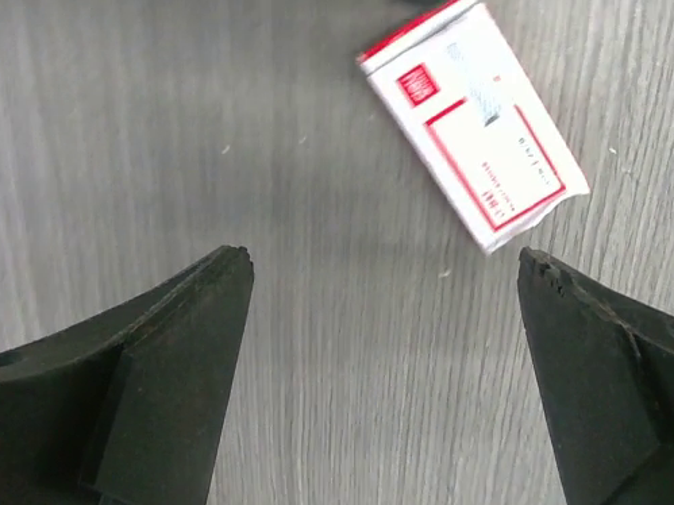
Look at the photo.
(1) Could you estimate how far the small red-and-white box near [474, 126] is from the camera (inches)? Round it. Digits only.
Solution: 6
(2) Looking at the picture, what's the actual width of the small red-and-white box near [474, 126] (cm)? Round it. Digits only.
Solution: 4
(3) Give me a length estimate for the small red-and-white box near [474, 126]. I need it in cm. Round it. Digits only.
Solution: 7
